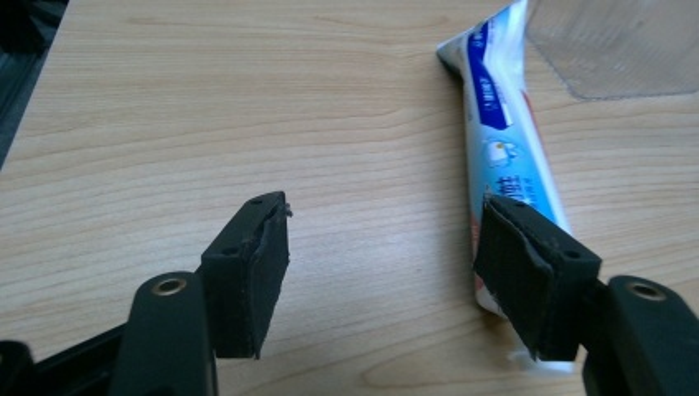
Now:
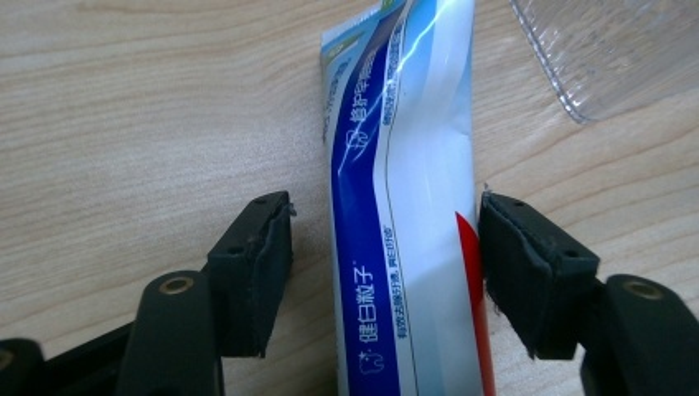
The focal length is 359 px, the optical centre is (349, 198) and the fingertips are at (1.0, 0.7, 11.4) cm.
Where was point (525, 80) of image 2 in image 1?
[545, 79]
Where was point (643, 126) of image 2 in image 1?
[616, 107]
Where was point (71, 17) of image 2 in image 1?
[311, 20]
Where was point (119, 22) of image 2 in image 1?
[333, 25]
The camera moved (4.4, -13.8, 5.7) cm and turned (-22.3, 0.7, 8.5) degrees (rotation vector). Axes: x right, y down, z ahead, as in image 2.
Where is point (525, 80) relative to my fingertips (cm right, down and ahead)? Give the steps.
Match in image 1: (545, 79)
Lens distortion: small
Without the rotation = (545, 79) rotated by (22.3, -0.7, -8.5) degrees = (555, -147)
Parallax in y = -147 - 80 = -227 px
Pixels from centre = -147 - 198 = -345 px
Depth = (focal length * move down - pixels from centre * move ahead) / parallax = (359 * (-13.8) - (-345) * 5.7) / (-227) = (-4954.2 - (-1966.5)) / (-227) = -2987.7 / (-227) = 13.2 cm
Right of the camera = (x - centre x) * depth / focal length = (525 - 349) * 13.2 / 359 = 6.5 cm
Down from the camera = (y - centre y) * depth / focal length = (80 - 198) * 13.2 / 359 = -4.3 cm
From the fingertips = (right, down, depth) - fingertips = (6.5, -4.3, 13.2) - (1.0, 0.7, 11.4) = (5.5, -5.0, 1.8) cm
Would closing now pinch that exact spot? no
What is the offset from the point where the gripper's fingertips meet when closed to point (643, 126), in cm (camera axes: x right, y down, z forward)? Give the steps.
Match in image 1: (616, 107)
Lens distortion: small
Without the rotation = (616, 107) rotated by (22.3, -0.7, -8.5) degrees = (639, -117)
Parallax in y = -117 - 126 = -243 px
Pixels from centre = -117 - 198 = -315 px
Depth = (focal length * move down - pixels from centre * move ahead) / parallax = (359 * (-13.8) - (-315) * 5.7) / (-243) = (-4954.2 - (-1795.5)) / (-243) = -3158.7 / (-243) = 13.0 cm
Right of the camera ~ 10.8 cm
Down from the camera ~ -2.6 cm
From the fingertips = (right, down, depth) - fingertips = (10.8, -2.6, 13.0) - (1.0, 0.7, 11.4) = (9.8, -3.3, 1.6) cm
Would closing now pinch that exact spot? no
